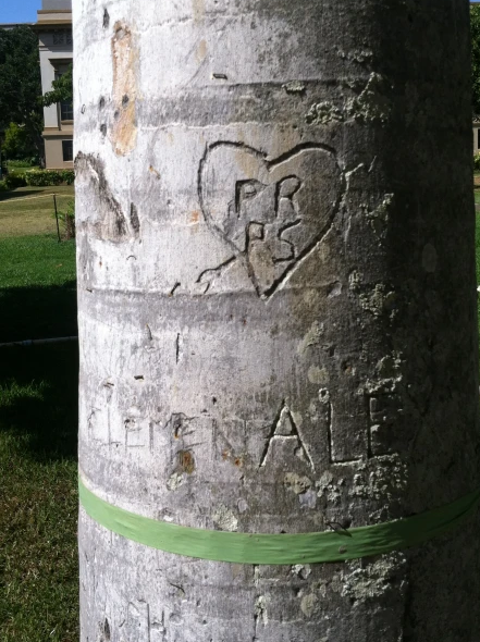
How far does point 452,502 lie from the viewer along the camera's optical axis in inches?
66.7

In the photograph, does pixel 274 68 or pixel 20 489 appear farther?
pixel 20 489

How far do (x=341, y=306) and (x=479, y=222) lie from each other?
684 inches

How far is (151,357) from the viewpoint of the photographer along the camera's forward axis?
1.58 m

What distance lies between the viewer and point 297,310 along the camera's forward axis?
150cm

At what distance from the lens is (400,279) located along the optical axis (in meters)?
1.55

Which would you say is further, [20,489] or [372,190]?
[20,489]

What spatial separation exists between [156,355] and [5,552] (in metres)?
3.27

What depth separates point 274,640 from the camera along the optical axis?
61.1 inches

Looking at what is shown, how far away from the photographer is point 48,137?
59.0 metres

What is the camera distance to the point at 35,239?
60.0ft

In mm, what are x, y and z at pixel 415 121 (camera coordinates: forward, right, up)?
(1546, 332, 378)

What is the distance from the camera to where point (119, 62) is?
5.15 feet

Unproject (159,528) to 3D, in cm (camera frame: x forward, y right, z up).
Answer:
(162, -16, -40)

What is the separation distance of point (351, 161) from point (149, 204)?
39 centimetres

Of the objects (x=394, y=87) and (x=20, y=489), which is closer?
(x=394, y=87)

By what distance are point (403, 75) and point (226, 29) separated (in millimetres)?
339

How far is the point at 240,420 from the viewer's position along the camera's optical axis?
1528 mm

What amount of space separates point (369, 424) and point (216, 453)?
293 millimetres

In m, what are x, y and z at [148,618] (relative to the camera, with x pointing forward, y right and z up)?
(1.65, -0.18, -0.59)

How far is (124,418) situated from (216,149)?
57cm
